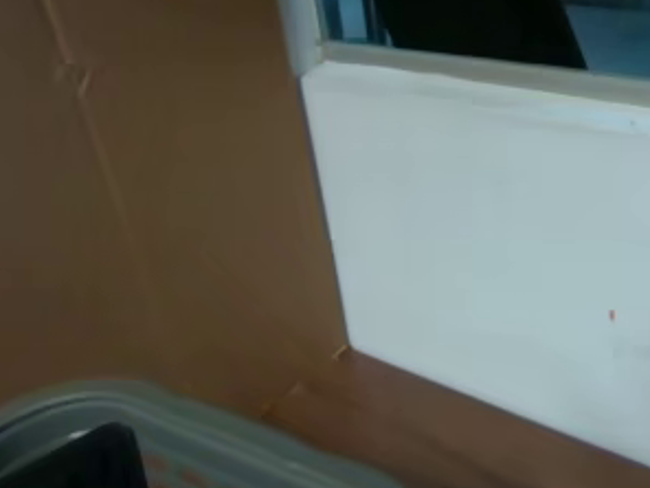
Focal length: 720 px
sensor-to-spot at pixel x=161, y=176 distance: 65.9 cm
depth separation the spot at pixel x=82, y=390 to the spot at pixel x=170, y=139: 17.6 cm
distance from camera to the cardboard panel at x=14, y=148: 56.7 cm
the spot at pixel x=38, y=295/the spot at pixel x=438, y=317 closer to camera: the spot at pixel x=38, y=295
